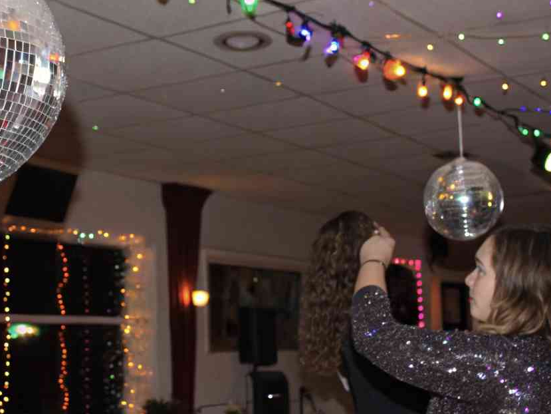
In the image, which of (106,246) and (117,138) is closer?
(117,138)

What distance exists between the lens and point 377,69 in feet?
15.8

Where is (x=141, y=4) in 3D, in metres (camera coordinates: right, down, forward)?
(-0.54, -0.81, 3.80)

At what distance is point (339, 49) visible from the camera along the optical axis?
4.48m

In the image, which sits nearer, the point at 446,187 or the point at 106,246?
the point at 446,187

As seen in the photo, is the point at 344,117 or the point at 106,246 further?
the point at 106,246

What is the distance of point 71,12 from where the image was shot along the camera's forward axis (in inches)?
152

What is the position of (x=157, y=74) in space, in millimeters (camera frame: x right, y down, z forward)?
(-593, -665, 4765)

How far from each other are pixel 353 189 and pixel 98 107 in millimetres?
3542

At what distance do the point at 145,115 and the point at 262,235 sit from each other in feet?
12.7

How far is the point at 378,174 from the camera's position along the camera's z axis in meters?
7.74

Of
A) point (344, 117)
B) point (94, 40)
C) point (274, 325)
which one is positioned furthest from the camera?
point (274, 325)

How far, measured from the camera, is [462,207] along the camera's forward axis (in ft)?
14.4

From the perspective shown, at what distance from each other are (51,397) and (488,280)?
5.68 m

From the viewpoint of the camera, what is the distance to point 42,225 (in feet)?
22.7

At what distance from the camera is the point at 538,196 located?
9141 millimetres

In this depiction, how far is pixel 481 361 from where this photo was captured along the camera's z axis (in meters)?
1.66

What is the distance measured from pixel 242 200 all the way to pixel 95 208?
6.42 feet

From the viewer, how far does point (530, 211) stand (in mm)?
10133

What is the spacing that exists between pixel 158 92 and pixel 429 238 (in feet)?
24.3

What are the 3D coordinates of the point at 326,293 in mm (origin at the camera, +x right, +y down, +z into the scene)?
(158, 271, 2995)

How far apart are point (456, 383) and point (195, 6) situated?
2528 millimetres

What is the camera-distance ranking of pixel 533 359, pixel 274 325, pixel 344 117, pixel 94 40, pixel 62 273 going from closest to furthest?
pixel 533 359 < pixel 94 40 < pixel 344 117 < pixel 62 273 < pixel 274 325
